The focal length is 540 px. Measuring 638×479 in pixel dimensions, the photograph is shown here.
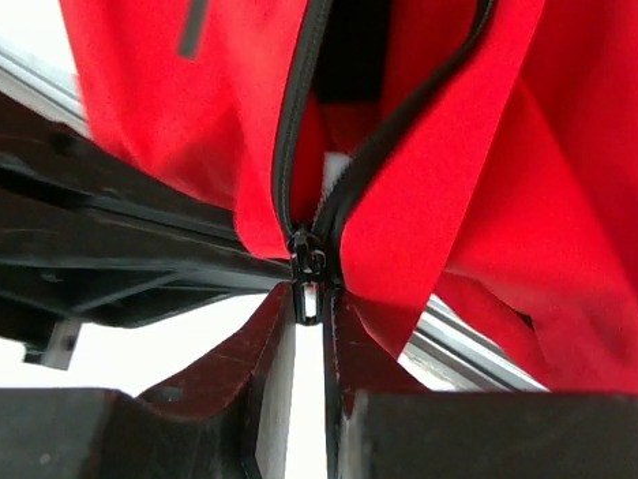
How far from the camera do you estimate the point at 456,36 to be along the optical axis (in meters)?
0.152

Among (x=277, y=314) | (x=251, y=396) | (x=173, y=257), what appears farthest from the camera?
(x=173, y=257)

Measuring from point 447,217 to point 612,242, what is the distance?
0.081 m

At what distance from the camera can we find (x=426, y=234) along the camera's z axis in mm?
132

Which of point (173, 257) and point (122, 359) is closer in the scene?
point (173, 257)

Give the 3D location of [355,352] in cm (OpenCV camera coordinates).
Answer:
(0.6, 2.0, 9.3)

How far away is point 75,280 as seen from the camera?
0.181 metres

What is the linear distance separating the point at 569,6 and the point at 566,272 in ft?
0.275

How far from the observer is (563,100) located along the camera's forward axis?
6.93 inches

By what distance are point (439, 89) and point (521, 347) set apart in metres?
0.116

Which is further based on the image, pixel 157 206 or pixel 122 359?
pixel 122 359

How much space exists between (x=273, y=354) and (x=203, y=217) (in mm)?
81

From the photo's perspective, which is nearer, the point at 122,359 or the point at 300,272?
the point at 300,272

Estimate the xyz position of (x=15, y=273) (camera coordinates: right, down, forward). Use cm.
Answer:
(-9.4, 1.0, 16.7)

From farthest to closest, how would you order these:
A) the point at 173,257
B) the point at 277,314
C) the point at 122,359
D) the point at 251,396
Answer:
the point at 122,359 > the point at 173,257 > the point at 277,314 > the point at 251,396

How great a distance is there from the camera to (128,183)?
162 mm

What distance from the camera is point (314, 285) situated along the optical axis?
0.451 ft

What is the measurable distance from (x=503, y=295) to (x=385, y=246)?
0.072m

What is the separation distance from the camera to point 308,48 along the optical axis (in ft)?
0.410

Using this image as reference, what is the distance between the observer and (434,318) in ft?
0.845

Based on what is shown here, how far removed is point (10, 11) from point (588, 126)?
42.2 centimetres

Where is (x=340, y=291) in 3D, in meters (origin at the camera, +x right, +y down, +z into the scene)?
(0.005, 0.013, 0.135)

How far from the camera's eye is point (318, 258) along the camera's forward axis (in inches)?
5.53
